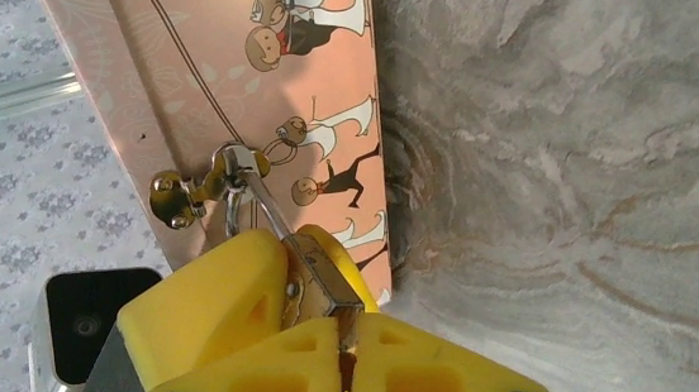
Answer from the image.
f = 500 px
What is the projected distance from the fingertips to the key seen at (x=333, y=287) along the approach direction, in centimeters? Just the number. 1.0
